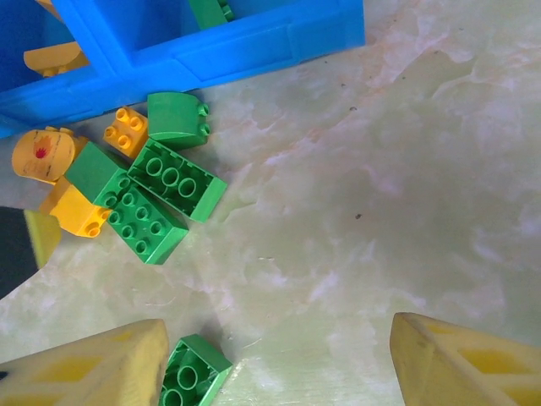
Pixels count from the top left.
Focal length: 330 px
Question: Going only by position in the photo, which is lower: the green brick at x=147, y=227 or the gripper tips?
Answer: The gripper tips.

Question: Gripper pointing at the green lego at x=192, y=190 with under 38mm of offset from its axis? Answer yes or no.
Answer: No.

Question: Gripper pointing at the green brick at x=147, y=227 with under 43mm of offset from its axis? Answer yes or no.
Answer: No.

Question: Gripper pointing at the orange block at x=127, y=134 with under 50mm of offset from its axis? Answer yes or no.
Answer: No.

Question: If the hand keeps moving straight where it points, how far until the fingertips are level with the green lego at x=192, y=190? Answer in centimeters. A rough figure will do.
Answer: 14cm.

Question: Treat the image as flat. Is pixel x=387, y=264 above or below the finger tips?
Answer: Above.

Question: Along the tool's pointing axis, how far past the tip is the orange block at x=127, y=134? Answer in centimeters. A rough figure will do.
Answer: 17cm.

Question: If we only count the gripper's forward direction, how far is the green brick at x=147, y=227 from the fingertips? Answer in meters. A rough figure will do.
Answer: 0.12m.

